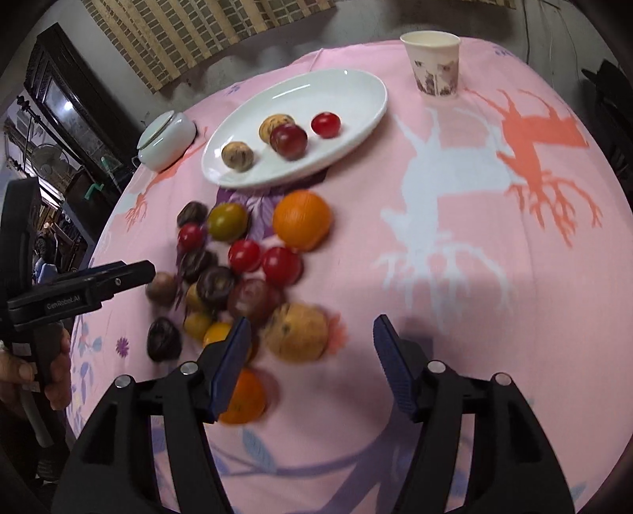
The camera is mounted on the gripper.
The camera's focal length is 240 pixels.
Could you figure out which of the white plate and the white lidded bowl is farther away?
When the white plate and the white lidded bowl are compared by camera distance, the farther is the white lidded bowl.
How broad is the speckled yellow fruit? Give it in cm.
For the speckled yellow fruit, the width is 4.2 cm.
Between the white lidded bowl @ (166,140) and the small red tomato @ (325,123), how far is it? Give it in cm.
The small red tomato and the white lidded bowl sit about 33.5 cm from each other.
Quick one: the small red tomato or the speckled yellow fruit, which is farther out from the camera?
Between the speckled yellow fruit and the small red tomato, the object deeper in the scene is the small red tomato.
